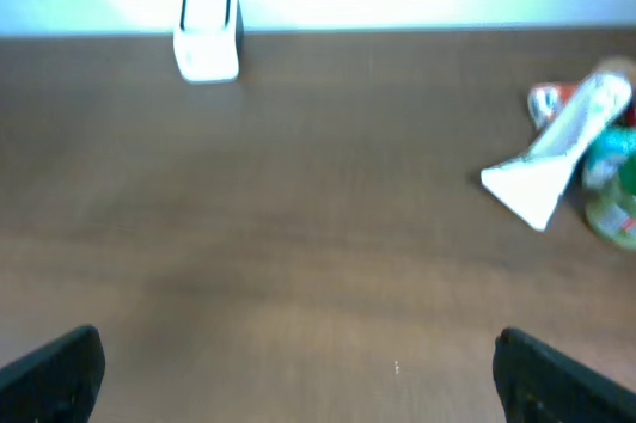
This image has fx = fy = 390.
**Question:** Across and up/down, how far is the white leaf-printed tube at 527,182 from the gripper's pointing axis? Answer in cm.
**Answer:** Go 23.5 centimeters to the right and 6.8 centimeters down.

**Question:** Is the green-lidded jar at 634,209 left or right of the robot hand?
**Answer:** From what I can see, right.

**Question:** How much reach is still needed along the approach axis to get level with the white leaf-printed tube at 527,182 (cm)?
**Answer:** Still 29.6 centimeters.

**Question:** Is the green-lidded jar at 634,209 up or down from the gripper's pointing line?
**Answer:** In the end effector's frame, pointing straight at the green-lidded jar at 634,209 requires the gripper to move down.

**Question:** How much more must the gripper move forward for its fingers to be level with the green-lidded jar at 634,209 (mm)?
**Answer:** 231 millimeters more.

